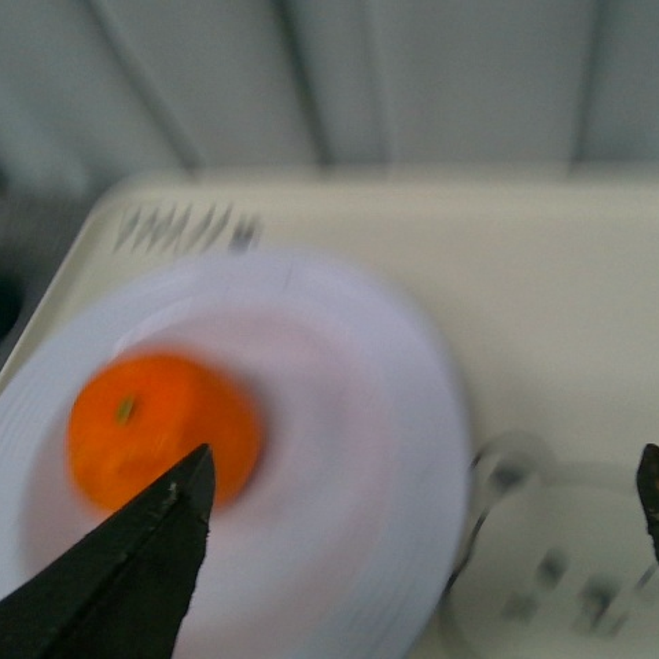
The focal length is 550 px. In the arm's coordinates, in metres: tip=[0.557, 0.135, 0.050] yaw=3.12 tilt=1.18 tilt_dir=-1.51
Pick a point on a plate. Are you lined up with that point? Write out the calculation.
Plate: pixel (330, 559)
Going straight down, the gripper lands at: (459, 607)
Gap right in the picture ≈ -0.051 m
Gap up in the picture ≈ 0.019 m
Picture right, in the arm's axes = (cos(yaw), sin(yaw)) = (cos(3.12), sin(3.12)) = (-1.000, 0.022)
Picture up, in the arm's axes = (-sin(yaw), cos(yaw)) = (-0.022, -1.000)
Move = gap right * picture right + gap up * picture up = -0.051 * (-1.000, 0.022) + 0.019 * (-0.022, -1.000) = (0.051, -0.020) m
Target = tip + move = (0.557, 0.135) + (0.051, -0.020) = (0.608, 0.115) m
Length of the move = sqrt(0.051^2 + (-0.020)^2) = 0.055 m
Lined up (within 0.02 m)? 0.055 >= 0.02, so no
